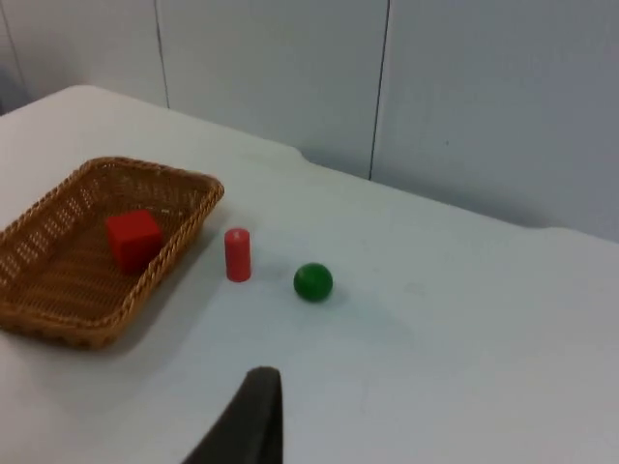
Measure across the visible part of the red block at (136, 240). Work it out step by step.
Real size ≈ 6.0 cm
Endpoints: (110, 247), (162, 235)
Size in pixels = √((162 − 110)² + (247 − 235)²) = 53 px
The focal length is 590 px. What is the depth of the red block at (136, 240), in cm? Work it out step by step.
Distance from the camera = focal length × real size / size in pixels = 590 × 6.0 / 53 = 66.8 cm
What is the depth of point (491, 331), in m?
0.647
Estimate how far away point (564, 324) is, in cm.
65.9
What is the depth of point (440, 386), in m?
0.583
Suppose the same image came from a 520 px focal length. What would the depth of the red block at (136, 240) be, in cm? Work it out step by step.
Distance from the camera = focal length × real size / size in pixels = 520 × 6.0 / 53 = 58.9 cm
